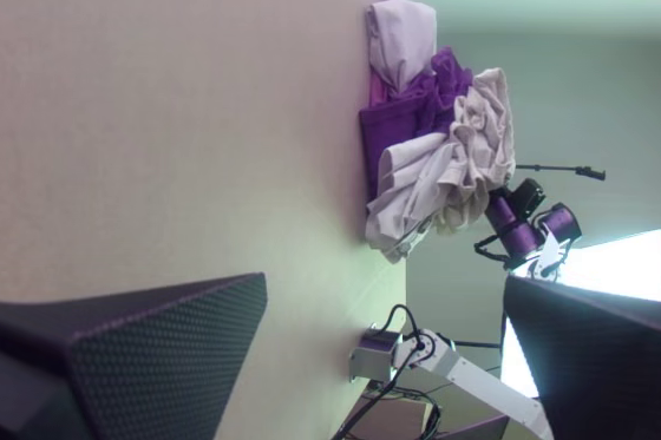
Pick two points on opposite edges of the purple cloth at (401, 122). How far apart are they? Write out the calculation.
Real size ~ 19.9 cm
Edge pixels: (364, 156), (463, 69)
Size in the image = sqrt((463 - 364)**2 + (156 - 69)**2) = 132 px
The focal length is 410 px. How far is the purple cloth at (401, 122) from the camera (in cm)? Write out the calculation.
Depth = focal length * real size / size in the image = 410 * 19.9 / 132 = 61.8 cm
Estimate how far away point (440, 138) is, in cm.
55.6
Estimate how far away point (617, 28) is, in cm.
153.0
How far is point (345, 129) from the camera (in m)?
0.526
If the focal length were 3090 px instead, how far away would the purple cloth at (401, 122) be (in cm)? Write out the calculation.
Depth = focal length * real size / size in the image = 3090 * 19.9 / 132 = 465.8 cm
